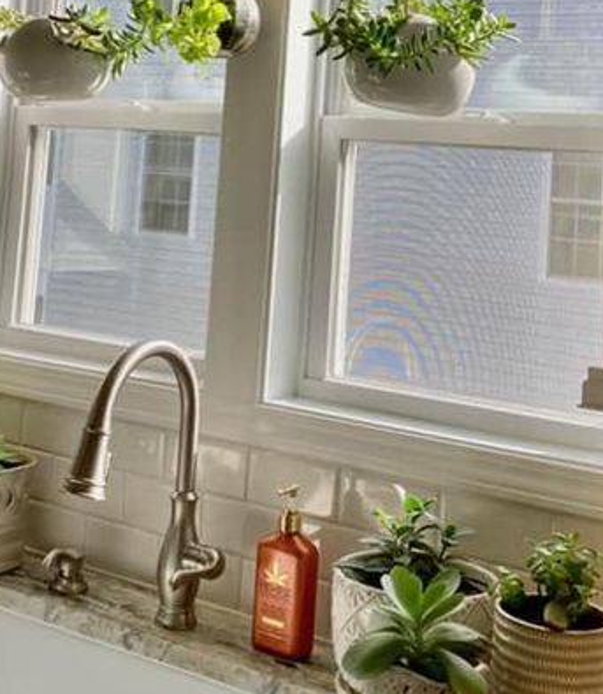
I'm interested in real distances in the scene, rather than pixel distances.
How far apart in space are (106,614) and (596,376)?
0.94 m

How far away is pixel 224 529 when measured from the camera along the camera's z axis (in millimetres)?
1877

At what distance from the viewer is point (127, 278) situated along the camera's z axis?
2.14 metres

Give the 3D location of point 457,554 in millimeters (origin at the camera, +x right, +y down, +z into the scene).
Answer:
(215, 284, 1669)

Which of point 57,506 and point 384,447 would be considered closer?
point 384,447

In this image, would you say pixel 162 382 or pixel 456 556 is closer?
pixel 456 556

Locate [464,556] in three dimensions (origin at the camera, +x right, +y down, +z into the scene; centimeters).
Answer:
(23, 29, 167)

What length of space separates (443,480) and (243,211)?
52 centimetres

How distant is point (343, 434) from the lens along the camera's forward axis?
1752 mm

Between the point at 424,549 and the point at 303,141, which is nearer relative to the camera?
the point at 424,549

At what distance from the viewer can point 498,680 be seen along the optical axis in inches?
56.8

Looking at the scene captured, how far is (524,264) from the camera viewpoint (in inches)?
67.9

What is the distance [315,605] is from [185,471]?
270 millimetres

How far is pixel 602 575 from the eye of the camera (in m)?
1.55

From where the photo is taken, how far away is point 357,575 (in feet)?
5.20

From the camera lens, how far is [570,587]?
56.1 inches

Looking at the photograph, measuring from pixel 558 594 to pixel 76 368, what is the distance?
984 mm

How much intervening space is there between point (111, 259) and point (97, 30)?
47cm

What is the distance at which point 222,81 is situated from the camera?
204 cm

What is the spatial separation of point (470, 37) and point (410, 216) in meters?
0.37

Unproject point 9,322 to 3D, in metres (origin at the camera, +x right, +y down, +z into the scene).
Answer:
(-0.56, -0.05, 2.27)
